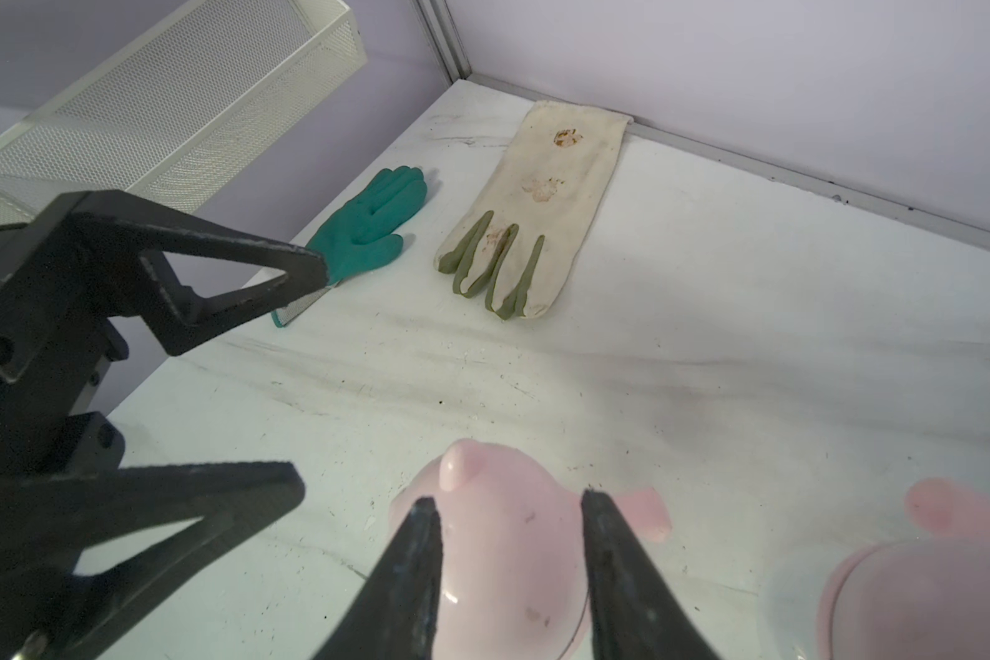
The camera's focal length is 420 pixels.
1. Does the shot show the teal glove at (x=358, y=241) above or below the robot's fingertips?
Above
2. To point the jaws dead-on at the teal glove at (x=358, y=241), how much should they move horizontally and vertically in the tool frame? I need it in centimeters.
Left: 17.3 centimetres, then down: 9.1 centimetres
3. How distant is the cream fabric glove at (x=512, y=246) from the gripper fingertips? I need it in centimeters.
Roughly 32.4 centimetres
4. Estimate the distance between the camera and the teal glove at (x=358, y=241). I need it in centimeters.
Roughly 47.8 centimetres
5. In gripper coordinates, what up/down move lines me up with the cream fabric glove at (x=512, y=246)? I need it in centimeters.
Down: 6.9 centimetres
